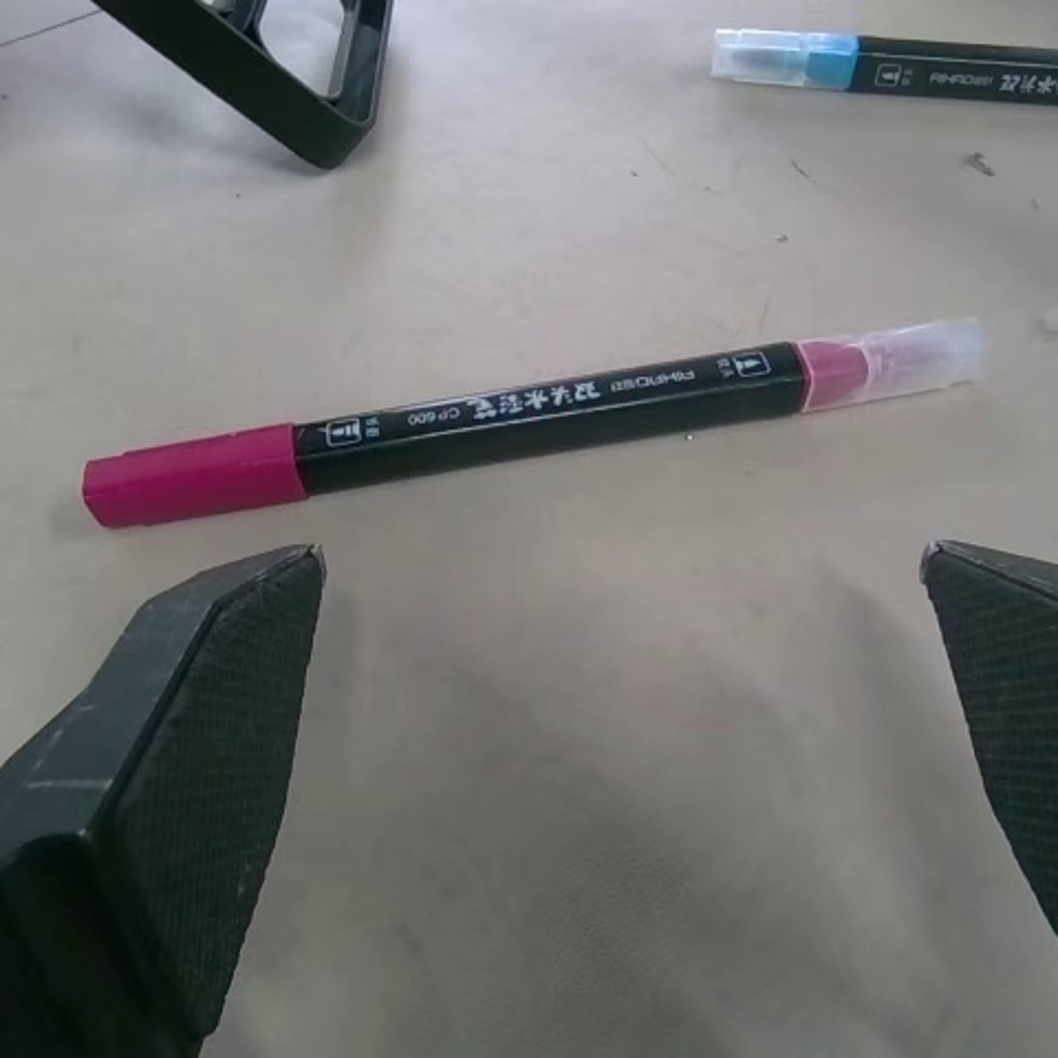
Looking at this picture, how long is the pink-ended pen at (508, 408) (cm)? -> Approximately 13.9 cm.
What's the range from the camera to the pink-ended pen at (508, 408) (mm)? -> Approximately 129 mm.
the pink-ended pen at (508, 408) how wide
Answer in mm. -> Approximately 10 mm.
